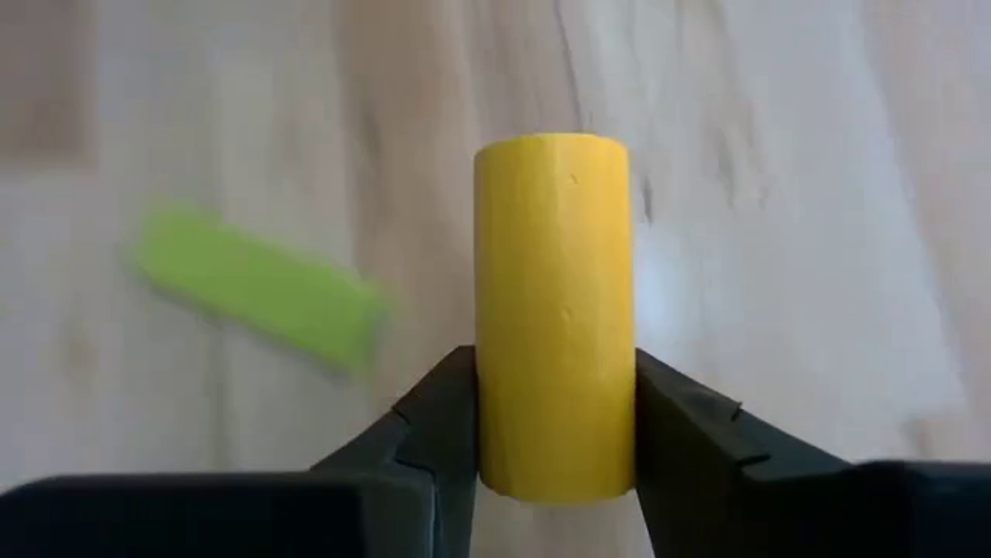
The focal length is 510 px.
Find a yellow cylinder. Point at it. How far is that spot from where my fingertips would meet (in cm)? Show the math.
Where the fingertips would meet: pixel (552, 368), depth ≈ 10.9 cm
Yellow cylinder: pixel (552, 177), depth ≈ 8.4 cm
Forward = object depth - fingertip depth = 8.4 - 10.9 = -2.5 cm
Right of the fingertips ≈ -0.3 cm
Down from the fingertips ≈ -3.6 cm
Total distance = sqrt(forward^2 + right^2 + down^2) = sqrt((-2.5)^2 + (-0.3)^2 + (-3.6)^2) = 4.4 cm
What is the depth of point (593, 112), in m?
0.162
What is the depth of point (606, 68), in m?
0.164
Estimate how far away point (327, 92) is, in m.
0.165
